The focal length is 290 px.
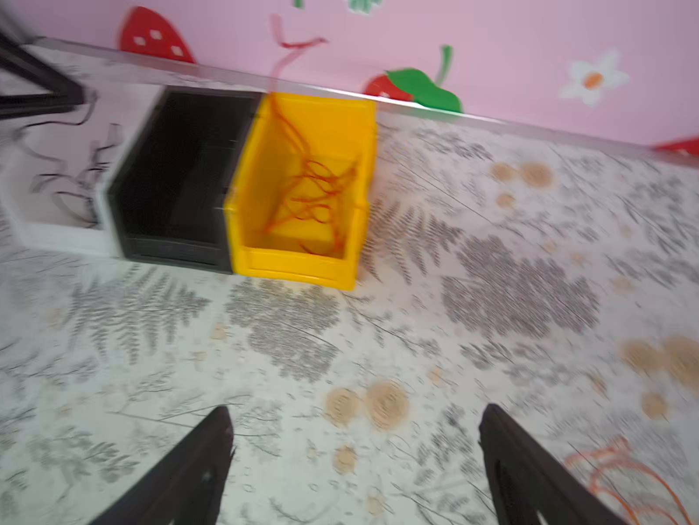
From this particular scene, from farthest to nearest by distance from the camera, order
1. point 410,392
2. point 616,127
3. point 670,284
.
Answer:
point 616,127, point 670,284, point 410,392

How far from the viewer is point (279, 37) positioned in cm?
41.0

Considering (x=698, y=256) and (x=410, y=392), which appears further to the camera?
(x=698, y=256)

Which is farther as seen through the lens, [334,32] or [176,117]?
[334,32]

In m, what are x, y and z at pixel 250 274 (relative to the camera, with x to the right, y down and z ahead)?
(-0.097, 0.010, 0.292)

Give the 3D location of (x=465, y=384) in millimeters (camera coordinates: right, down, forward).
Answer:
(107, 105, 271)

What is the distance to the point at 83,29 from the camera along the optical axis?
1.653 ft

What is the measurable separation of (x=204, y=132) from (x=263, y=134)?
0.404 ft

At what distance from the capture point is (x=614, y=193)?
33.5 centimetres

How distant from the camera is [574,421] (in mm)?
254

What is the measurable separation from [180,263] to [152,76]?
34.8 cm

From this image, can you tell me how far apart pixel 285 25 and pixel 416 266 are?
0.351 metres

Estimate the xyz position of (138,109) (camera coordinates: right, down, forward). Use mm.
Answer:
(-254, -173, 358)

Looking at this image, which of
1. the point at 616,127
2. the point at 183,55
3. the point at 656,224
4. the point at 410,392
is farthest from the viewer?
the point at 183,55

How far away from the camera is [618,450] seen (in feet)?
0.801

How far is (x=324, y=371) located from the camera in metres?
0.284

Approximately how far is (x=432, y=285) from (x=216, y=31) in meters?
0.462

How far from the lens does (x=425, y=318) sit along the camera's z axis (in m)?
0.296

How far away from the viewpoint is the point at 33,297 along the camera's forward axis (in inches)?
13.14

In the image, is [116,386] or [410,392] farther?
[116,386]

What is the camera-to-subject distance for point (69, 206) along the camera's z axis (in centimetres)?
35.7

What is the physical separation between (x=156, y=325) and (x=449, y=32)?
44.8cm

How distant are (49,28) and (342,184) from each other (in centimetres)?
62.7
